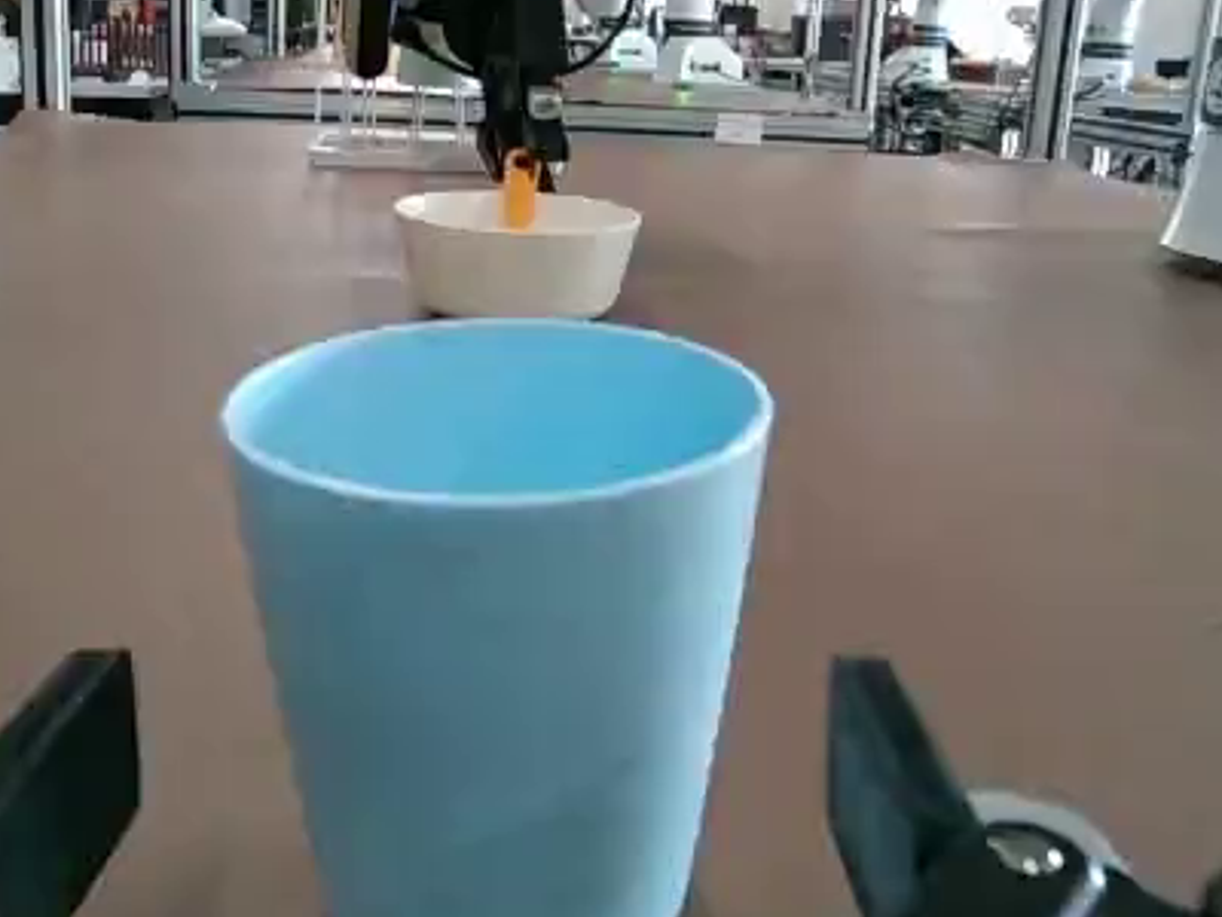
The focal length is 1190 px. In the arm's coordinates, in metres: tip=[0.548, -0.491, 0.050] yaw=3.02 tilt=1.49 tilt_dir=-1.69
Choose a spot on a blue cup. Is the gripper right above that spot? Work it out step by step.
Blue cup: at (502, 664)
Going straight down, the gripper lands at: (485, 841)
Error right in the picture ≈ 0.002 m
Error up in the picture ≈ -0.009 m (as if seen from straight overhead; perspective puts the point's pixel above the landing spot)
Picture right, in the arm's axes = (cos(yaw), sin(yaw)) = (cos(3.02), sin(3.02)) = (-0.993, 0.121)
Picture up, in the arm's axes = (-sin(yaw), cos(yaw)) = (-0.121, -0.993)
Move = error right × picture right + error up × picture up = 0.002 × (-0.993, 0.121) + (-0.009) × (-0.121, -0.993) = (-0.001, 0.009) m
New position = tip + move = (0.548, -0.491) + (-0.001, 0.009) = (0.547, -0.482) m
Distance to move = √((-0.001)² + 0.009²) = 0.009 m
Lined up (within 0.02 m)? 0.009 < 0.02, so yes
